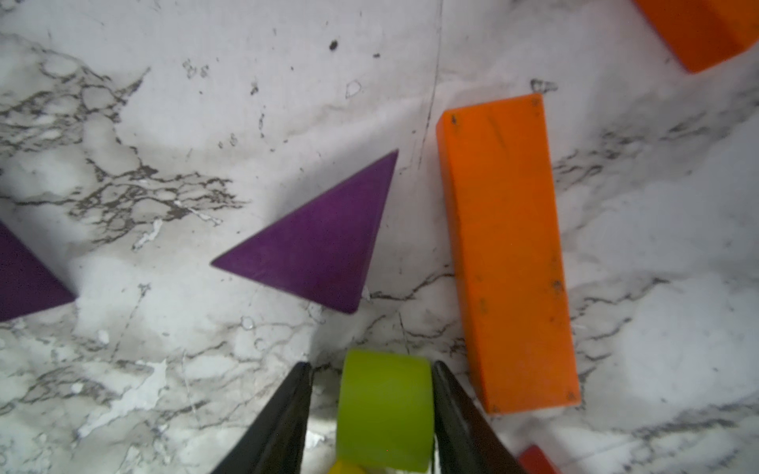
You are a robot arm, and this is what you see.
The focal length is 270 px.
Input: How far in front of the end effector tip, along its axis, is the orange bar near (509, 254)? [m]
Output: 0.005 meters
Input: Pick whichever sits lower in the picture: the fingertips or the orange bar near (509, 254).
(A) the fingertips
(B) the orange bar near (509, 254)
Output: (A)
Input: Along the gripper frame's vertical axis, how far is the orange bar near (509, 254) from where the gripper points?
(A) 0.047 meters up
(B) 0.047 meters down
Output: (A)
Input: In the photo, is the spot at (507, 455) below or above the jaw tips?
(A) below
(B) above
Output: (A)
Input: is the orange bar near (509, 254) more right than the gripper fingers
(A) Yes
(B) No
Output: (A)
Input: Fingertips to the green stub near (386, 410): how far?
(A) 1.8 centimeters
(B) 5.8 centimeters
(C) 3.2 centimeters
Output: (A)
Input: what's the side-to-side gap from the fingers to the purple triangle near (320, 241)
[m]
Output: 0.013 meters to the left
